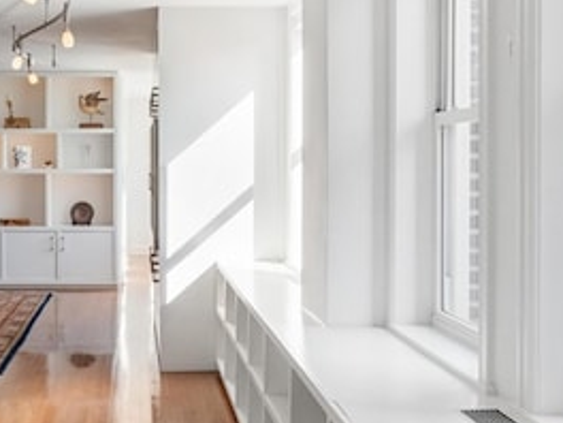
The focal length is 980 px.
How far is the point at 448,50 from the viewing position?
3.67 metres

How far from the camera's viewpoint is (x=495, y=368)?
2.72 metres

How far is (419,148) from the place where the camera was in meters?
3.80

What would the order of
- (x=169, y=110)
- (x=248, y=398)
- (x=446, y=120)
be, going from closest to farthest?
(x=446, y=120) → (x=248, y=398) → (x=169, y=110)

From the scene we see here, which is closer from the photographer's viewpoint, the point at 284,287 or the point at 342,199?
the point at 342,199

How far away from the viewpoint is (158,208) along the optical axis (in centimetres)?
631

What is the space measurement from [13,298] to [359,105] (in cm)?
651

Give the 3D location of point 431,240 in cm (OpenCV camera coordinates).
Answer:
(56, 11, 381)

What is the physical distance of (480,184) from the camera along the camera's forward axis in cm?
278

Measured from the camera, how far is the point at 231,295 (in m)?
5.51

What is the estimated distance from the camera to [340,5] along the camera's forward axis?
12.6 ft

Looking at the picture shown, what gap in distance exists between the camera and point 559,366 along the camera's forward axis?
2.47 m

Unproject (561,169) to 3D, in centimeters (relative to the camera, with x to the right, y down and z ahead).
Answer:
(66, -10, 243)

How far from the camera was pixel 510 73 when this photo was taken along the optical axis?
2.60 meters

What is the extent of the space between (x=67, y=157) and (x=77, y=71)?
40.1 inches

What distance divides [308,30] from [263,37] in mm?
2108

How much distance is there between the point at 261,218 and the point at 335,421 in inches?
153

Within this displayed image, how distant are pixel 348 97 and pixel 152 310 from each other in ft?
18.1

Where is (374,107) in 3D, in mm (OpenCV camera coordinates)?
(354, -403, 3863)

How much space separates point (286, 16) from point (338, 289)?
2.91 metres

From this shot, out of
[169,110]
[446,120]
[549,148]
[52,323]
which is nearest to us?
[549,148]

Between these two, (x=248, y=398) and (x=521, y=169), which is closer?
(x=521, y=169)

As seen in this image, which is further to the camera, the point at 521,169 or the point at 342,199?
the point at 342,199
